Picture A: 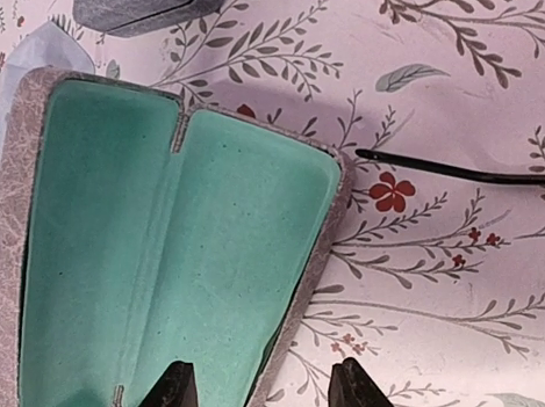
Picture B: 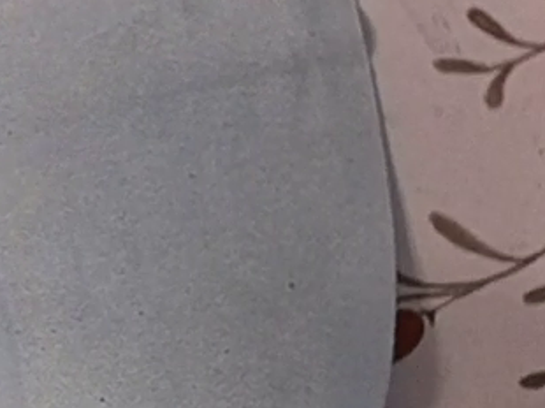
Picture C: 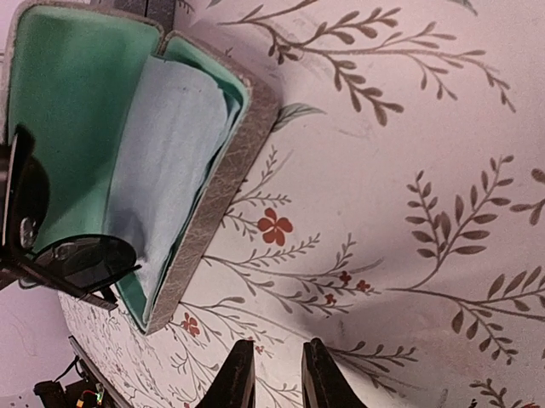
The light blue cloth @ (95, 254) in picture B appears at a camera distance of 0.094 m.
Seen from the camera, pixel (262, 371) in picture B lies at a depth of 0.089 m.
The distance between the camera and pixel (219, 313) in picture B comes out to 0.090 m.
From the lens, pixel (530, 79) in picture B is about 0.076 m away.
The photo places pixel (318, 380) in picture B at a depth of 0.087 m.
